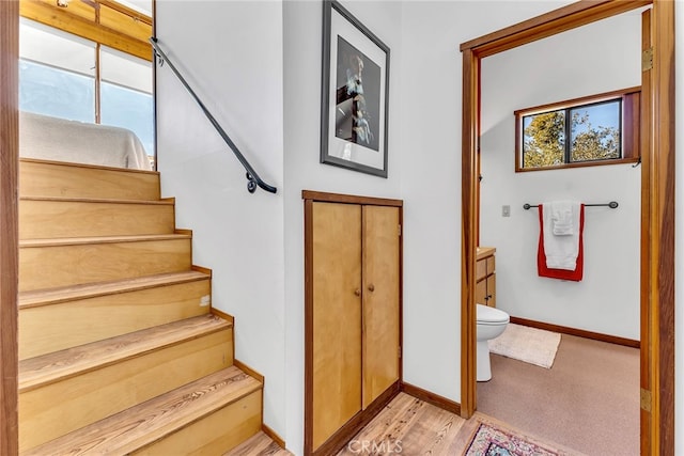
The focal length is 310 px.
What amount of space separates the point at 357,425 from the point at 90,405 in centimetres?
116

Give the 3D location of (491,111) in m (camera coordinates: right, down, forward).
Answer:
(1.61, -1.25, 3.36)

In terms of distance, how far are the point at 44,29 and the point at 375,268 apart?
4.94m

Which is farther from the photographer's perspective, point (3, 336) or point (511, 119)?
point (511, 119)

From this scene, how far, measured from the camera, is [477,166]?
68.7 inches

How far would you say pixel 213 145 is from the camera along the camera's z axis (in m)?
1.71

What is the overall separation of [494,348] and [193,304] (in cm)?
231

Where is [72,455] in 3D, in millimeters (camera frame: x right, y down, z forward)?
(-880, 743, 1019)

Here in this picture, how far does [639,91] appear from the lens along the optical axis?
2.54 m

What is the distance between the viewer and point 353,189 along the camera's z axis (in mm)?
1604

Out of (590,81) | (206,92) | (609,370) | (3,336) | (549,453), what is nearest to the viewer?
(3,336)

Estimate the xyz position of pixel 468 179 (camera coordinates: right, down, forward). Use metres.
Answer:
(0.67, -0.25, 1.65)

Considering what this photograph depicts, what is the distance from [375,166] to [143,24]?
14.4 feet

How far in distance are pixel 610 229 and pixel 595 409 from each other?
1.63m

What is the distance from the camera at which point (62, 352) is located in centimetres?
126

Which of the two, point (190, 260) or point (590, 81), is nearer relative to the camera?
point (190, 260)

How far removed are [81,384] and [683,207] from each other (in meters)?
2.28

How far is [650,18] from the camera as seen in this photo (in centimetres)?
127

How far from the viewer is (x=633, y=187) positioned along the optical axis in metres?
2.60

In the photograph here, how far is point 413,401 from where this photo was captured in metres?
1.85

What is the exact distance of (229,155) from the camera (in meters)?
1.59

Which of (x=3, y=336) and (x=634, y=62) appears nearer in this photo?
(x=3, y=336)

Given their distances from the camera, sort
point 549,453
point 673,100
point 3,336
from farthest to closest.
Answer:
point 549,453, point 673,100, point 3,336
